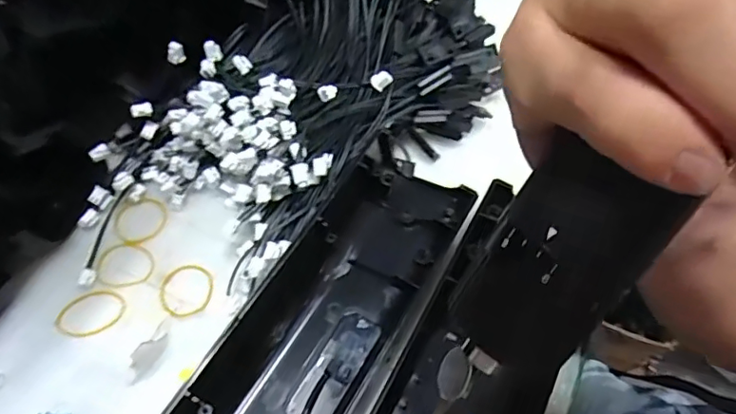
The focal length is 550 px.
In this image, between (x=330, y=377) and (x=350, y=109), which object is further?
(x=350, y=109)

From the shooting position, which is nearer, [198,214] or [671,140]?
[671,140]

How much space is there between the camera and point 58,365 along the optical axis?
277mm

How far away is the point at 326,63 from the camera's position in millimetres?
338

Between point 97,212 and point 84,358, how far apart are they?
8.5 cm

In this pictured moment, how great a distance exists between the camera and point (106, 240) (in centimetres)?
31.2

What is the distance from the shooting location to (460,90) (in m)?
0.350

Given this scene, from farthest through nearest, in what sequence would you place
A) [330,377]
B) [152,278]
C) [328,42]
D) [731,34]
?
1. [328,42]
2. [152,278]
3. [330,377]
4. [731,34]

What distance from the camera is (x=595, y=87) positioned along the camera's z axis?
106 mm

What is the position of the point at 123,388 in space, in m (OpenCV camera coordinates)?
(-0.121, 0.090, 0.270)

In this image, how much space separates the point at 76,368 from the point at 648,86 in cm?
28.5

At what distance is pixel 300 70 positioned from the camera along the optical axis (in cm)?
34.4

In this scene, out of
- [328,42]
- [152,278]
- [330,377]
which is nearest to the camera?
[330,377]

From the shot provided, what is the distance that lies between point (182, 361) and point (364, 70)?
0.639 ft

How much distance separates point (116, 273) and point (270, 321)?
9.0 cm

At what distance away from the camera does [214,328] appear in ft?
0.950

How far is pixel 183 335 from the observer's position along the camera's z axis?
28.8cm

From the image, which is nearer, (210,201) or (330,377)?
(330,377)

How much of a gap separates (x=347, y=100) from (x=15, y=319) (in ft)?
0.710

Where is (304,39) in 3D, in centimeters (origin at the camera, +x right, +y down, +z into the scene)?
(-4.1, -10.8, 35.2)

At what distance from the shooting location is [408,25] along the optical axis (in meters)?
0.370

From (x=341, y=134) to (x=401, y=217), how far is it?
0.199 feet

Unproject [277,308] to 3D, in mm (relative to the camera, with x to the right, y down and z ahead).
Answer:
(-51, 57, 309)
